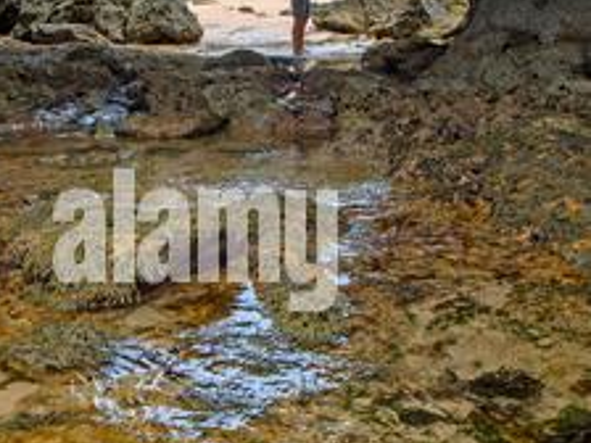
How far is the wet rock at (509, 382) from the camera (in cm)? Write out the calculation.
Edge pixels: (467, 383), (542, 386)
True size ≈ 26.1 cm
Size in pixels = √((542 − 467)² + (386 − 383)²) = 75 px
Focal length ≈ 900 px
Depth = focal length × true size ÷ size in pixels = 900 × 26.1 ÷ 75 = 313.2 cm
